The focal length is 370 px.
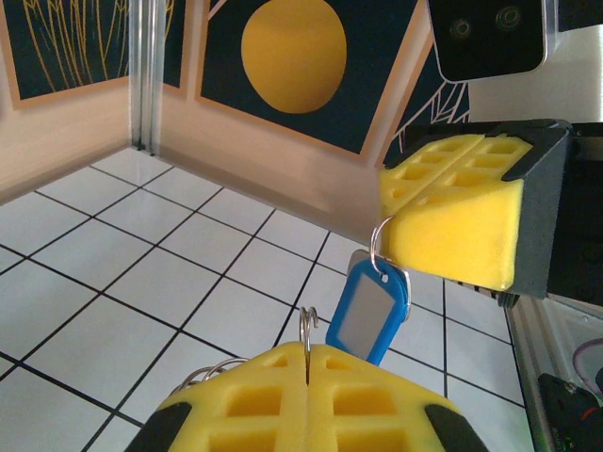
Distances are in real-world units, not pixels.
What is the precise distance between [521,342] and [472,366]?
0.384ft

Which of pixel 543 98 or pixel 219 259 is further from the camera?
pixel 219 259

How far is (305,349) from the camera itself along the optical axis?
0.283 ft

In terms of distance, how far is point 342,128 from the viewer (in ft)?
2.064

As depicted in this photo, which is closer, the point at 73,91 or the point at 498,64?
the point at 498,64

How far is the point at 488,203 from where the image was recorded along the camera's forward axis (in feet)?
0.345

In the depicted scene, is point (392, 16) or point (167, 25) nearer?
point (392, 16)

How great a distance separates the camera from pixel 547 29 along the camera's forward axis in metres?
0.132

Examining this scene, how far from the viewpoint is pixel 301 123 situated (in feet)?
2.121

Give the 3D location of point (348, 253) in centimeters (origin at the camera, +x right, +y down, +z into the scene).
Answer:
(7.7, 4.1, 59.3)

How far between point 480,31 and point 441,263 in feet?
0.318

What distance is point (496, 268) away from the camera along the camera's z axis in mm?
109

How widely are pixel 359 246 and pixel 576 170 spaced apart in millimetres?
474

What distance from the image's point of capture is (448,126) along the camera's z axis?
16.7cm

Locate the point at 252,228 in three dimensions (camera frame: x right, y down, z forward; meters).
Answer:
(-0.074, 0.000, 0.580)

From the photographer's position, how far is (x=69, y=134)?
1.899ft

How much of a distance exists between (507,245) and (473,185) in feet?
0.070
